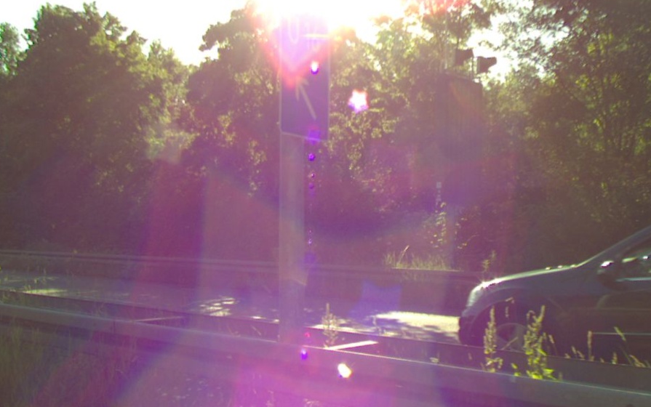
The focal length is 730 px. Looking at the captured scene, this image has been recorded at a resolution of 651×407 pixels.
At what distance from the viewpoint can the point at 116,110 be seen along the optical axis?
1325 inches

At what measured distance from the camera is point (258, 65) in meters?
22.8

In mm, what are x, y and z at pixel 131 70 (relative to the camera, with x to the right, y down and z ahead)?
(-9270, -6128, 34229)

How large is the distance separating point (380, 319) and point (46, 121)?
27.4 meters

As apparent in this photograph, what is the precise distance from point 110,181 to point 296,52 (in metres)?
28.2

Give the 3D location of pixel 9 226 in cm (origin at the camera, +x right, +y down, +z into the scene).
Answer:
(-1775, 124, 4022)

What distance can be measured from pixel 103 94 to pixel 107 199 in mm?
4805

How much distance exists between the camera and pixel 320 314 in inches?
555

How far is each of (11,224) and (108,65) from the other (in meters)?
12.0

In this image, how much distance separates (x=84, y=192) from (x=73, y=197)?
689 millimetres

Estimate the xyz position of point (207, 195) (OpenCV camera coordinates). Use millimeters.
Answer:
(-4300, -285, 26138)

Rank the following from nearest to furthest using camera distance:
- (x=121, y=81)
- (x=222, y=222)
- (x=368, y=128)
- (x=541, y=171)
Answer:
(x=368, y=128), (x=222, y=222), (x=121, y=81), (x=541, y=171)

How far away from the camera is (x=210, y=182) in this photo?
90.6 feet

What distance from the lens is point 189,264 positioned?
21621mm

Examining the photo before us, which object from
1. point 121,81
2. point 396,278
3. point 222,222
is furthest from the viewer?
point 121,81

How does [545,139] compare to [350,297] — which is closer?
[350,297]

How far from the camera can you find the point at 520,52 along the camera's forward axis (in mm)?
17575

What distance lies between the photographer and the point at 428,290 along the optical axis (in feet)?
52.3

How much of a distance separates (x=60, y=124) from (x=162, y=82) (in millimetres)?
6037

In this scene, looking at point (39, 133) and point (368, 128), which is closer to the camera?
point (368, 128)

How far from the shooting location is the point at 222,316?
1302 cm

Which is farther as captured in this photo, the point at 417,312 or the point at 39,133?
the point at 39,133

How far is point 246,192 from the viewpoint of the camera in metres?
24.4
